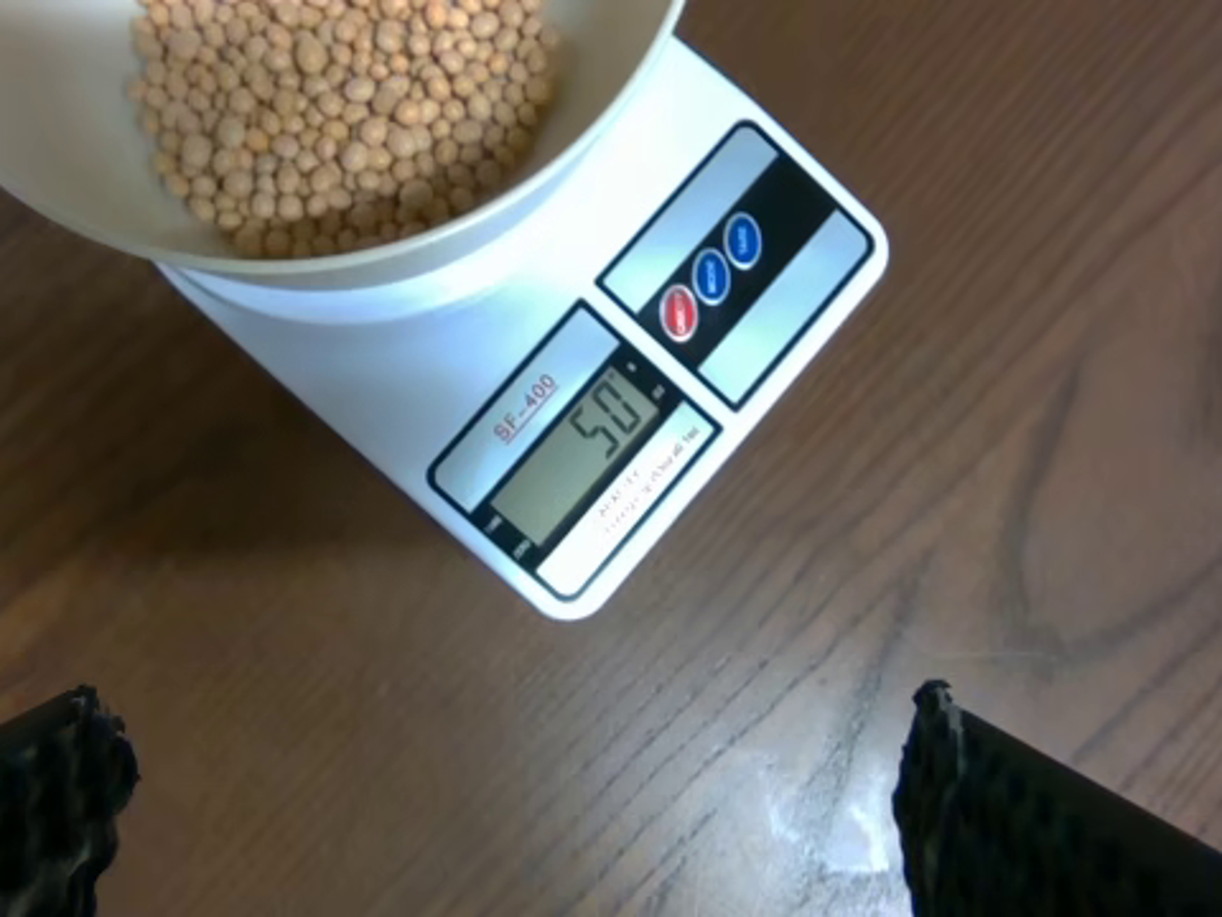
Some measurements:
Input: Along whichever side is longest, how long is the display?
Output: 53 millimetres
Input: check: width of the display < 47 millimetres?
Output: yes
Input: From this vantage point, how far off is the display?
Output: 238 millimetres
